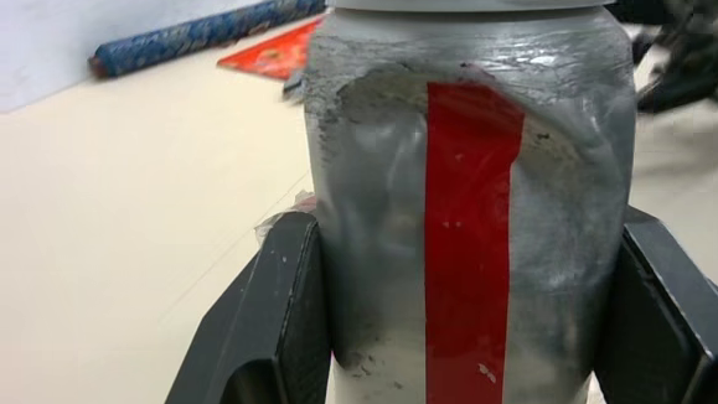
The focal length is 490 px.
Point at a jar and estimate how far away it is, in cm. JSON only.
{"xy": [469, 245], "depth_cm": 6.4}
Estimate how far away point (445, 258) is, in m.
0.07
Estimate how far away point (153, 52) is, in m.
0.69
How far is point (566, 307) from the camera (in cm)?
6.9
